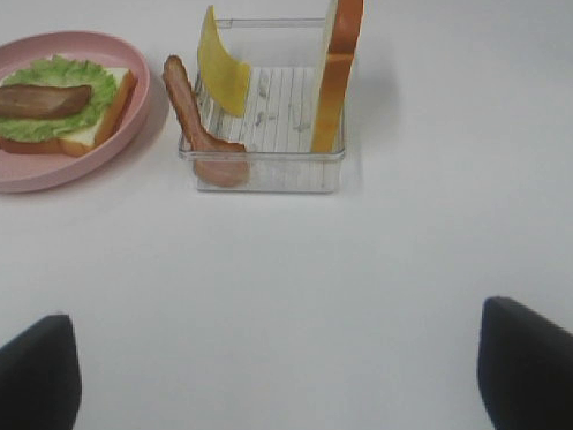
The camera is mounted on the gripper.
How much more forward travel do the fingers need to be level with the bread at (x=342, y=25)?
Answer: 0.330 metres
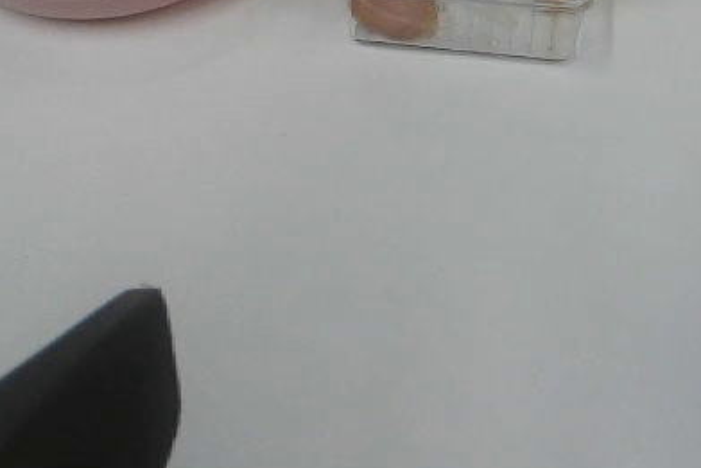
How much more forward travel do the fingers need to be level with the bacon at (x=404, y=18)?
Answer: 0.349 metres
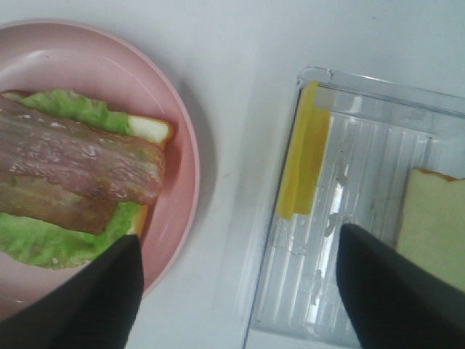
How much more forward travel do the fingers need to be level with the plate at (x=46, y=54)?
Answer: 0.174 metres
